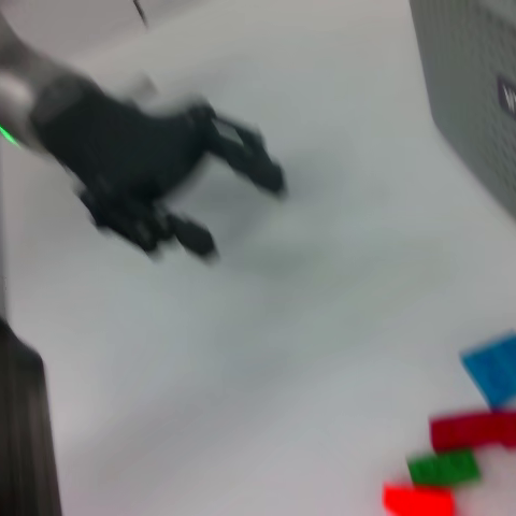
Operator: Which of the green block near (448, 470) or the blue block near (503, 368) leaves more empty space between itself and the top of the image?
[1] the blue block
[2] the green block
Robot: [2]
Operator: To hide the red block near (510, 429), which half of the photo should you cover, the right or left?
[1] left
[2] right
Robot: [2]
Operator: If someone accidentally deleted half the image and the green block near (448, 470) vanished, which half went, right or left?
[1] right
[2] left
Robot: [1]
